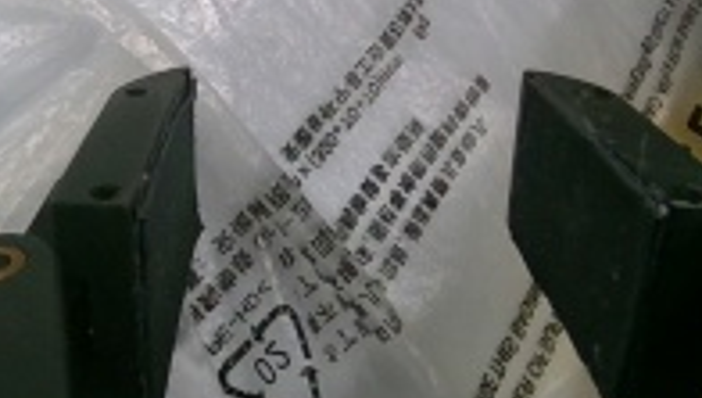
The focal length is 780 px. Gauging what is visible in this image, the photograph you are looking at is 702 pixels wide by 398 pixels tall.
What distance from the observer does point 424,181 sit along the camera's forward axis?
146 millimetres

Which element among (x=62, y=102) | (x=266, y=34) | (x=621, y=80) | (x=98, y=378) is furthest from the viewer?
(x=621, y=80)

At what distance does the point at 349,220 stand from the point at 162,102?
0.05 meters

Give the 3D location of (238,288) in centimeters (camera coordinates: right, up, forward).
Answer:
(-1.8, -1.4, 12.4)

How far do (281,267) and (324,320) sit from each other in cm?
1.1

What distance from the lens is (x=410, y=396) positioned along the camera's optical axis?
0.441ft

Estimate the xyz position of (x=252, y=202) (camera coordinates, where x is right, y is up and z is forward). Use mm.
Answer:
(-16, 0, 128)

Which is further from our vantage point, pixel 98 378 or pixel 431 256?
pixel 431 256

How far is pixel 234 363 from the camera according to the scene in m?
0.12

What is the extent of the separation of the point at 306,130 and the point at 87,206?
0.07 m

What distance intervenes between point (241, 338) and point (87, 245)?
53mm

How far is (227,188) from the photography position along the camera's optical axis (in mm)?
126

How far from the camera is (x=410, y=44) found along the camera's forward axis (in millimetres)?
151

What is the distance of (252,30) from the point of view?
135mm

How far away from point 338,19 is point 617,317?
8.0cm

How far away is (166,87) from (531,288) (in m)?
0.09

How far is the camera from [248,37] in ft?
0.44

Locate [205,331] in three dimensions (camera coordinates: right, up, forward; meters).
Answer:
(-0.022, -0.020, 0.120)

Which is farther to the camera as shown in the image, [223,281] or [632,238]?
[223,281]

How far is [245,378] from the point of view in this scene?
0.12 m

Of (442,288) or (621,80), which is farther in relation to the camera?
(621,80)

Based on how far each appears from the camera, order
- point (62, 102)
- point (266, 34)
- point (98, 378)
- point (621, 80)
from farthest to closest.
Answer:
1. point (621, 80)
2. point (266, 34)
3. point (62, 102)
4. point (98, 378)

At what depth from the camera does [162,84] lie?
0.10 meters
